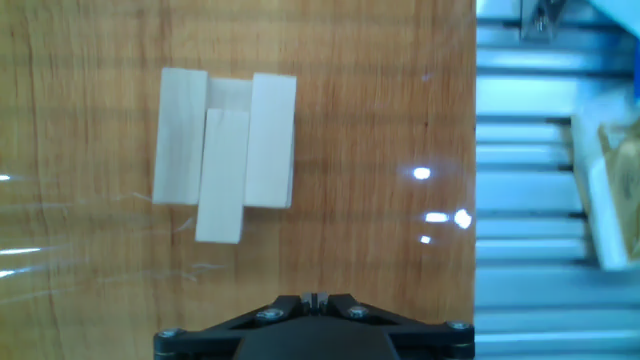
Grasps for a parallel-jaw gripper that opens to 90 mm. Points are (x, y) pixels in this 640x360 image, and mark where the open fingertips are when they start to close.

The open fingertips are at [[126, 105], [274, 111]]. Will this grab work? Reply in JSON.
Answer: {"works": false, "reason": "finger_hits_object"}

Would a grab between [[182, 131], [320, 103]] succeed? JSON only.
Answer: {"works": false, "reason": "finger_hits_object"}

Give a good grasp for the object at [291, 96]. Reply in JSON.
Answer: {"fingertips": [[176, 207], [228, 74]]}

